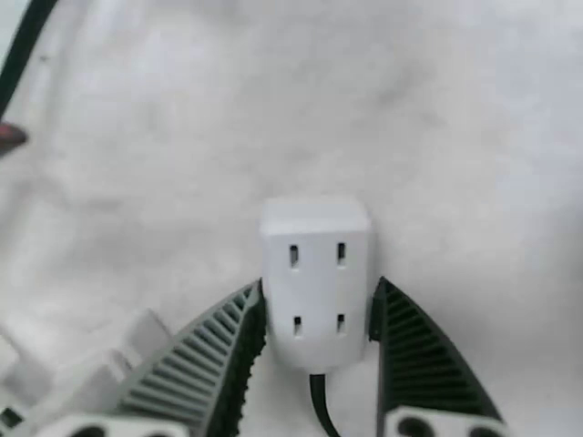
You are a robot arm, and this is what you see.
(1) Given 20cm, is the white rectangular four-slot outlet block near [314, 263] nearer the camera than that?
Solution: Yes.
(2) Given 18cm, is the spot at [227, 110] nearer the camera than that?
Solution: Yes.
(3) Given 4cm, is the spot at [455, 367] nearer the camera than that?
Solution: No.
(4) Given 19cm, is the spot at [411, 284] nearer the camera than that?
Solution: Yes.
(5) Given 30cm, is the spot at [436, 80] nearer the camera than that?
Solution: Yes.
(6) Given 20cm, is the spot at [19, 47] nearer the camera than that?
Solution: Yes.
